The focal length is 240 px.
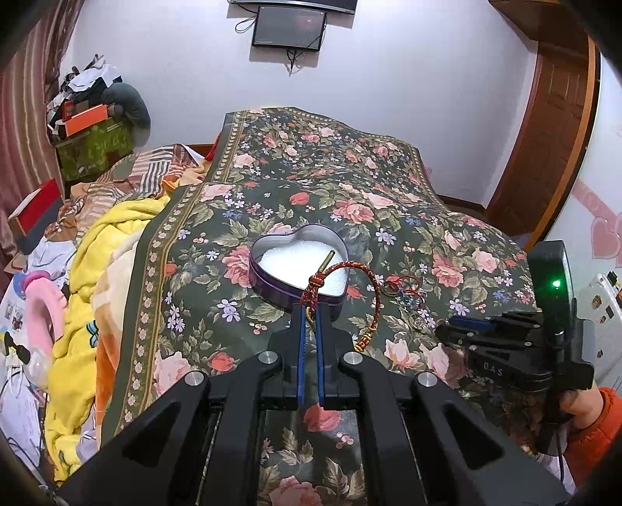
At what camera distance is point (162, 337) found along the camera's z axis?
7.50 inches

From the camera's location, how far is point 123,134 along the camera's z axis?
1.063m

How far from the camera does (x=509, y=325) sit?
0.171 meters

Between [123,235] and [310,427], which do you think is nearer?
[310,427]

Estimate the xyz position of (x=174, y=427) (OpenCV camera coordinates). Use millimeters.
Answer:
(-37, 47, 43)

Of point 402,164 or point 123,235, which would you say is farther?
point 402,164

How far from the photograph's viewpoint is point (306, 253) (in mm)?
249

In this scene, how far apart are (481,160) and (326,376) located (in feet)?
7.878

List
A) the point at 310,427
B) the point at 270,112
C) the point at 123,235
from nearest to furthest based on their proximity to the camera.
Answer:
the point at 310,427, the point at 123,235, the point at 270,112

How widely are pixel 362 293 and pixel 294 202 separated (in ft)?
0.518

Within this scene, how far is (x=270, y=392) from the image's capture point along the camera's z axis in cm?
6.7

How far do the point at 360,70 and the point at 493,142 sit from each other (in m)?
1.414

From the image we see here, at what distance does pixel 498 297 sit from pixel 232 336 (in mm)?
309

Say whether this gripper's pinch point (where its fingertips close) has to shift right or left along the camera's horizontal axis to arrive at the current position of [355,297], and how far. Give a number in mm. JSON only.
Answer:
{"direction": "right", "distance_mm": 46}

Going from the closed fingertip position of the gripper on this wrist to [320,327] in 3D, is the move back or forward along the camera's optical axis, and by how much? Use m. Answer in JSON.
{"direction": "back", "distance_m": 0.031}

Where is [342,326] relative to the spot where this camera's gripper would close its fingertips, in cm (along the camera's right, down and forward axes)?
(2.8, 3.6, 8.5)

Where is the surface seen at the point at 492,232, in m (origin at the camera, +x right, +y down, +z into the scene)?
(0.328, -0.033, 0.344)

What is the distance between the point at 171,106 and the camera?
1.166 metres

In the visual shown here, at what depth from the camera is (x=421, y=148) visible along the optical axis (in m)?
1.613

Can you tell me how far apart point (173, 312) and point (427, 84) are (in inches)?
74.17

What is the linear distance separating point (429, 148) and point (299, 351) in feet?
6.508

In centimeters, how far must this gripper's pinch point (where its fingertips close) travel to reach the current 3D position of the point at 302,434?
9.5

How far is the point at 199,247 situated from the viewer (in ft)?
0.835

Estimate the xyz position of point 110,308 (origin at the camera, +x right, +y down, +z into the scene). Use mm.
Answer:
(-240, 69, 202)

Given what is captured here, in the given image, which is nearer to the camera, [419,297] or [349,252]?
[419,297]

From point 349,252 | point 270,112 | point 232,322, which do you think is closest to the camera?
point 232,322

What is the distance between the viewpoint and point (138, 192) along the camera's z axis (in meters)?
0.662
